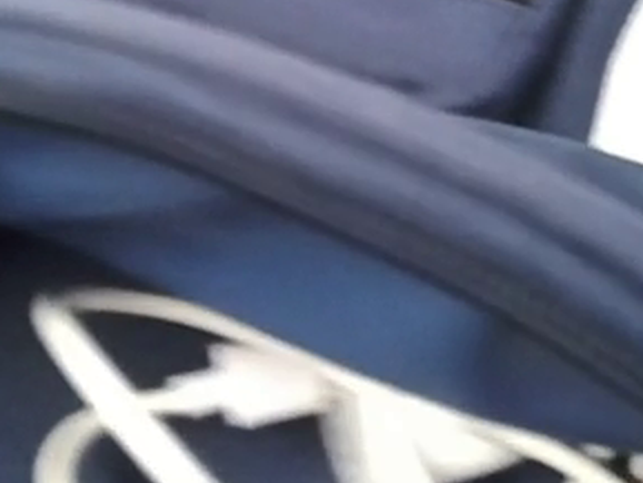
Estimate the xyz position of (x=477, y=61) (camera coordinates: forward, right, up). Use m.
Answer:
(0.241, 0.033, 0.038)

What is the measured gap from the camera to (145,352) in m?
0.203

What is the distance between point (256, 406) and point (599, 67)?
0.106 m

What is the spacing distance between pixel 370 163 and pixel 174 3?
0.548ft

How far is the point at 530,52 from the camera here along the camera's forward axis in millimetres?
242

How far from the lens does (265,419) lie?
198 mm

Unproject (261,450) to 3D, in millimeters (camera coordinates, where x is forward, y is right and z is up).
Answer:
(198, -10, -37)

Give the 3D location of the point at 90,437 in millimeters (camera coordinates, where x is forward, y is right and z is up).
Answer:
(194, -40, -34)

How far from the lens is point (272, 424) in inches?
7.89

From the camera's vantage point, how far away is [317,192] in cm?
10.4

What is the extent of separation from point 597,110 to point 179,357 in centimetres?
10.2

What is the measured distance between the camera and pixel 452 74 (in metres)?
0.239

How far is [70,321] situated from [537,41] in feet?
0.384

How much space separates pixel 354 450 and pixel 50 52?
0.108 m

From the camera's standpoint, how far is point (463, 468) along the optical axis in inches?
7.41

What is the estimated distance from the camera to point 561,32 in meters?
0.248

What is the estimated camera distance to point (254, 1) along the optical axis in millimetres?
256
